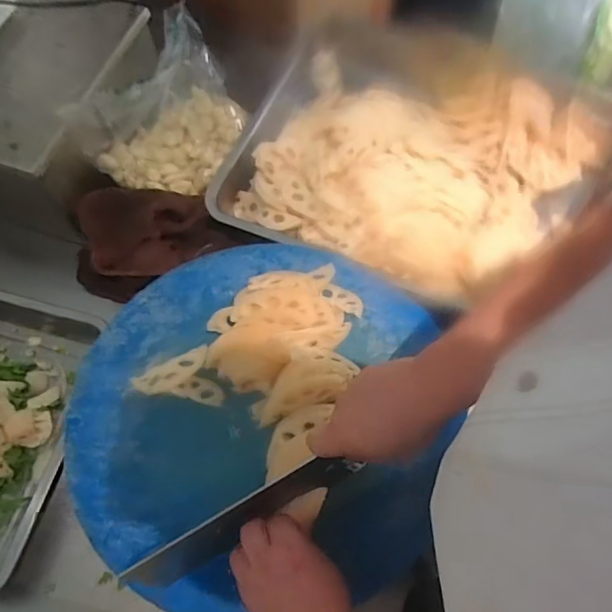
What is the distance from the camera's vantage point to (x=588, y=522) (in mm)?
214

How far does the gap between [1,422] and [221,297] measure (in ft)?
0.983

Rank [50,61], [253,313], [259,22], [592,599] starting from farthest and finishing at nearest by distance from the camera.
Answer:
[259,22], [50,61], [253,313], [592,599]

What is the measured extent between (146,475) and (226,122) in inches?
19.23

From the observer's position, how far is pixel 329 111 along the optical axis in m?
0.946

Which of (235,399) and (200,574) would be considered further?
(235,399)

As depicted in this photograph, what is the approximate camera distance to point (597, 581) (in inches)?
7.62

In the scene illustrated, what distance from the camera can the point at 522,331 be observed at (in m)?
0.370

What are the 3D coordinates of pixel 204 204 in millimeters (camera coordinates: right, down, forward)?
(-132, -124, 752)

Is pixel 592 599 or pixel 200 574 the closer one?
pixel 592 599

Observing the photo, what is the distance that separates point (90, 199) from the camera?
2.367 ft

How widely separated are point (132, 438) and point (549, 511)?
0.442m

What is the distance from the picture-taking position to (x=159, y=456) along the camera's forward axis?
54.2cm

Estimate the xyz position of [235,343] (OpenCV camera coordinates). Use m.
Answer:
(-0.072, 0.046, 0.554)

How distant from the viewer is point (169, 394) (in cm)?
57.6

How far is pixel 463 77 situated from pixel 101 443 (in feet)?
2.923

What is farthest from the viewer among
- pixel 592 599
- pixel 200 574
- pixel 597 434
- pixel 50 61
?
pixel 50 61

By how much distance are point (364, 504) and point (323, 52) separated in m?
0.700

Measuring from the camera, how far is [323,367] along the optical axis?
1.732 ft

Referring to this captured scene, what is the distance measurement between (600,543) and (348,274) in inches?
17.95

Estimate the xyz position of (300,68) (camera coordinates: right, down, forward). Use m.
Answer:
(-0.001, -0.347, 0.887)

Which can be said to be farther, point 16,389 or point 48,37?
point 48,37

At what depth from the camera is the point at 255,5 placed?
3.300 feet
